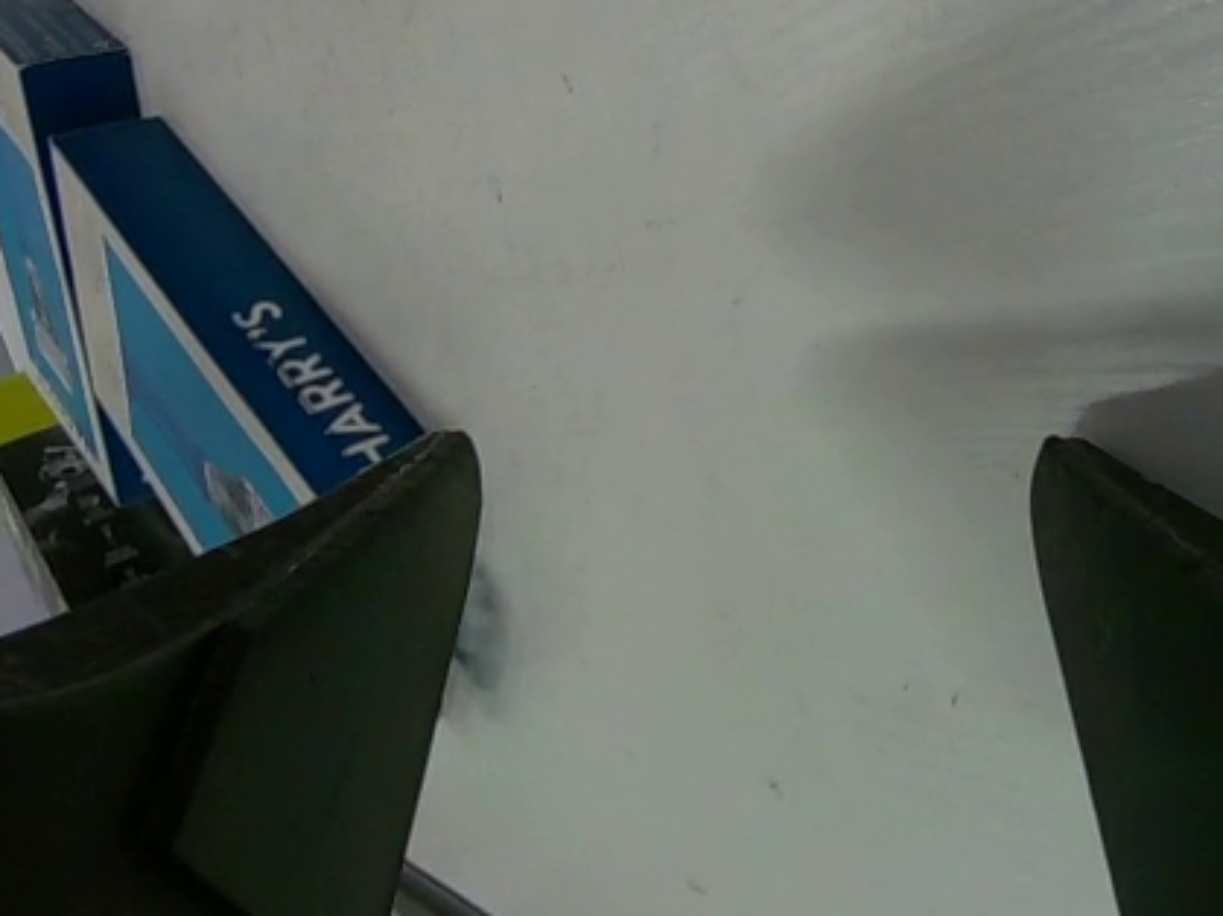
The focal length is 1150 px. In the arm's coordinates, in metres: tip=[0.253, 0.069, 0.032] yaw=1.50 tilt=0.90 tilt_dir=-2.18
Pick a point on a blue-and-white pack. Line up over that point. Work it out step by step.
Blue-and-white pack: at (246, 401)
Spot straight below the gripper: (884, 362)
Gap right in the picture ≈ -0.180 m
Gap up in the picture ≈ -0.073 m
Picture right, in the arm's axes = (cos(yaw), sin(yaw)) = (cos(1.50), sin(1.50)) = (0.071, 0.997)
Picture up, in the arm's axes = (-sin(yaw), cos(yaw)) = (-0.997, 0.071)
Move = gap right · picture right + gap up · picture up = -0.180 · (0.071, 0.997) + (-0.073) · (-0.997, 0.071) = (0.060, -0.185) m
New position = tip + move = (0.253, 0.069) + (0.060, -0.185) = (0.313, -0.116) m
Distance to move = √(0.060² + (-0.185)²) = 0.194 m
Lined up to begin with (within 0.02 m)? 0.194 ≥ 0.02, so no
